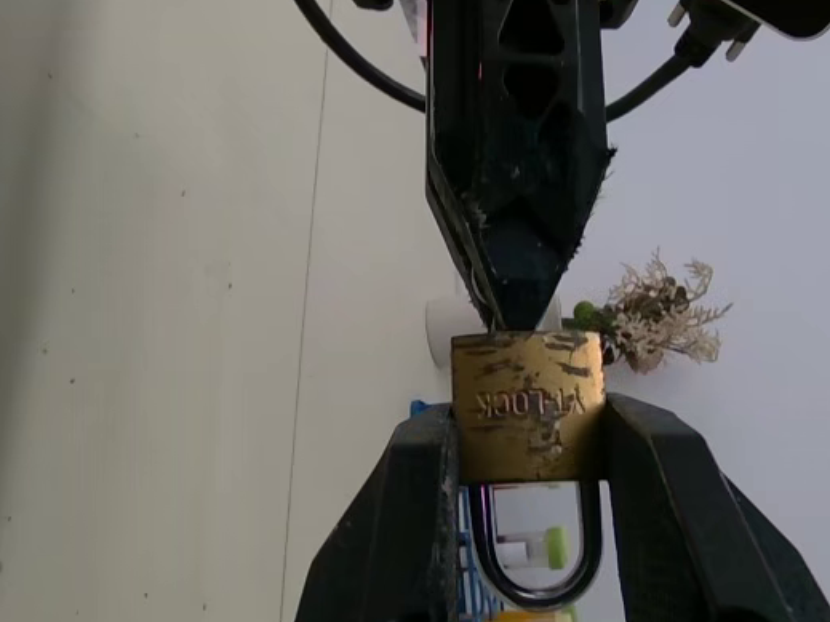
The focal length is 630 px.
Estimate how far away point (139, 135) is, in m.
0.254
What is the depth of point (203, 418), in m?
0.268
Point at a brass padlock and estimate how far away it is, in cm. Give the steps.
Pixel: (530, 395)
Edge pixels: (454, 409), (603, 405)
Apparent size = sqrt((603 - 454)^2 + (409 - 405)^2) = 149 px
True size ≈ 2.3 cm
Distance from the camera = focal length * true size / apparent size = 630 * 2.3 / 149 = 9.7 cm
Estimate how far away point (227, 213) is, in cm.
30.6
